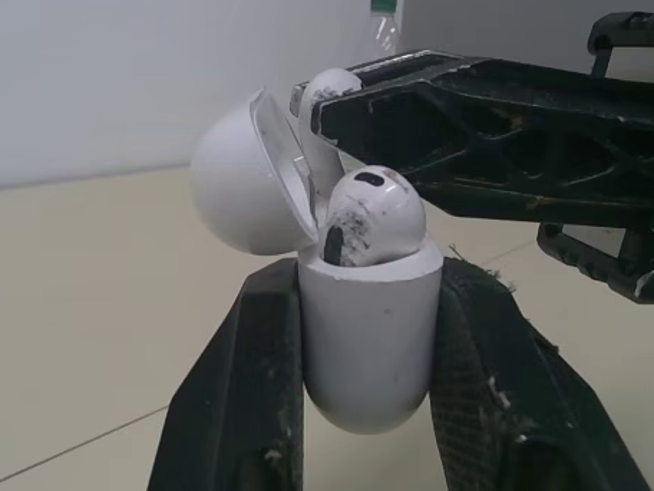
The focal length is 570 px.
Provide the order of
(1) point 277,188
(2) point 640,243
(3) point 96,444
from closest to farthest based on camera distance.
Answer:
(1) point 277,188, (2) point 640,243, (3) point 96,444

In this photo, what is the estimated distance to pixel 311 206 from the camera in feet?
0.270

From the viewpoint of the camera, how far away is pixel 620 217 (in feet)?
0.348

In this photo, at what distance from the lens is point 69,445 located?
0.799 ft

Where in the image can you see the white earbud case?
[372, 329]

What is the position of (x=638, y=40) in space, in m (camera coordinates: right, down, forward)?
(0.062, -0.041, 0.111)

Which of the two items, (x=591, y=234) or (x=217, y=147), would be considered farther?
(x=591, y=234)

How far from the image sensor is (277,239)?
0.255 ft

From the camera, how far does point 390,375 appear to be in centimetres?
7.9

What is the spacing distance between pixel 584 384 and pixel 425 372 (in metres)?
0.023

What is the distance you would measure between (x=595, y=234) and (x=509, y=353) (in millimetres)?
64

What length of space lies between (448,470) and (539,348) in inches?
0.85

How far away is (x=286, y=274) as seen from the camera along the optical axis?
83 millimetres

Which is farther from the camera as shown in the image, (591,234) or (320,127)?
(591,234)

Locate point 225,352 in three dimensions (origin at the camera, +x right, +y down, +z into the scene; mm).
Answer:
(-12, 13, 69)

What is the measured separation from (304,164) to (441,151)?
0.072ft

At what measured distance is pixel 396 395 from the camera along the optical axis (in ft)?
0.263

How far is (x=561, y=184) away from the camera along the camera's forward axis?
0.320 ft
